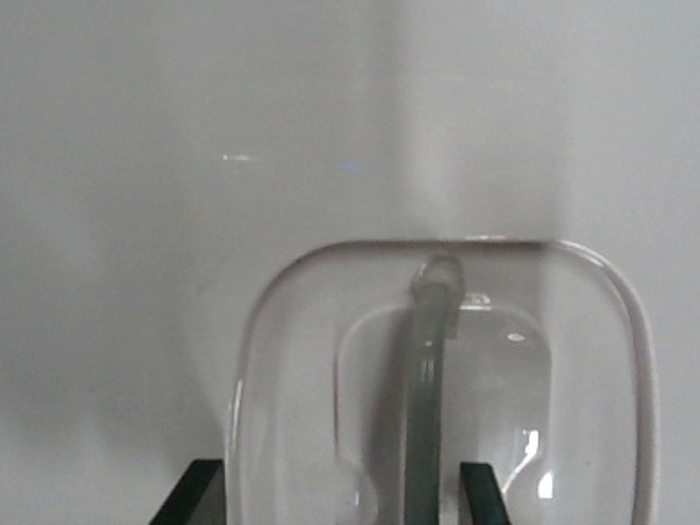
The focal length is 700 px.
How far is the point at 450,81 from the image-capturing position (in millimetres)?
142

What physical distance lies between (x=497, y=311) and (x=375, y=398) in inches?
1.34

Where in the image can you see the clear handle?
(427, 432)

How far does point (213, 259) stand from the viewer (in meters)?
0.15

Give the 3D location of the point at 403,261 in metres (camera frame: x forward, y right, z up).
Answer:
(0.153, 0.012, 0.000)

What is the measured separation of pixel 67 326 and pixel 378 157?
3.11 inches

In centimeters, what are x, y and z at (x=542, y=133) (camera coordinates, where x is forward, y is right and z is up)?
(14.4, 4.0, 2.7)

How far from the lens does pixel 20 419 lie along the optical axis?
16.4cm

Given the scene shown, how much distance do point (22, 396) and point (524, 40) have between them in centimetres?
13.6

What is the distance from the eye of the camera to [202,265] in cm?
15.4

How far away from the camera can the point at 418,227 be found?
0.15m

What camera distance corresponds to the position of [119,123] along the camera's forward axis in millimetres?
147

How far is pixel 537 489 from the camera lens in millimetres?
161

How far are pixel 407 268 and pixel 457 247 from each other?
0.039 feet

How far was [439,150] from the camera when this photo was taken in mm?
145
